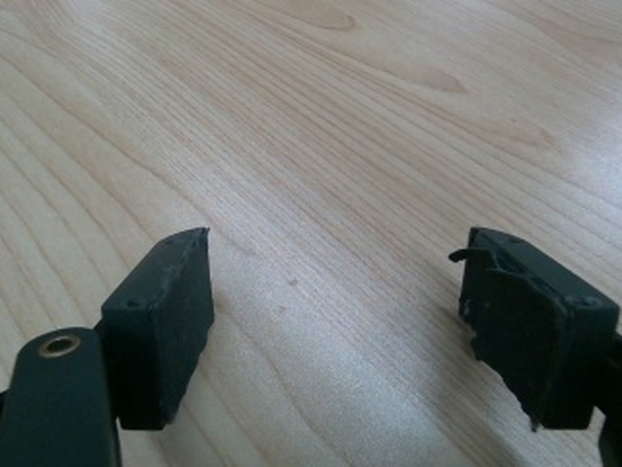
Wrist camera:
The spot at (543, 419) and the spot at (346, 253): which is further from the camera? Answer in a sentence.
When the spot at (543, 419) and the spot at (346, 253) are compared by camera distance, the farther is the spot at (346, 253).

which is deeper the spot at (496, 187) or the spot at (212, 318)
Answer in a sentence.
Comparing the spot at (212, 318) and the spot at (496, 187), the more distant object is the spot at (496, 187).

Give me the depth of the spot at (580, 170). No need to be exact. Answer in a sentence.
The range from the camera to the spot at (580, 170) is 0.13 m.

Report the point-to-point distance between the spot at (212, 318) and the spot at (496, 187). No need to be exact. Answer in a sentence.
Going straight from the spot at (212, 318) to the spot at (496, 187) covers 0.09 m.

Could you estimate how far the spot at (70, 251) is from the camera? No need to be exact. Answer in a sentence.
Relative to the camera, the spot at (70, 251) sits at a depth of 0.11 m.

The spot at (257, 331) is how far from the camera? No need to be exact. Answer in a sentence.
From the viewpoint of this photo, the spot at (257, 331) is 0.10 m away.

